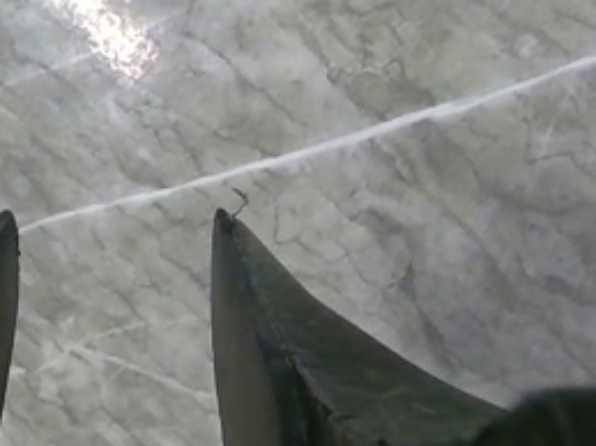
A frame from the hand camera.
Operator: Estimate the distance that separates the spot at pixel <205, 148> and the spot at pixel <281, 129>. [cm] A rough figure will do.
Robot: 2 centimeters
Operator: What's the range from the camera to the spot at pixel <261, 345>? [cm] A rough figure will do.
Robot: 9 centimeters
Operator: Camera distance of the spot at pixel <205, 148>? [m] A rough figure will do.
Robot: 0.23 meters
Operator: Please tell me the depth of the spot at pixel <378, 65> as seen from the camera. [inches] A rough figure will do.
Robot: 9 inches
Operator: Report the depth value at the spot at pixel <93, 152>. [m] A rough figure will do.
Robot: 0.24 meters
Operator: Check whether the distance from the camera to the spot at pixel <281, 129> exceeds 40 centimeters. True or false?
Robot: false
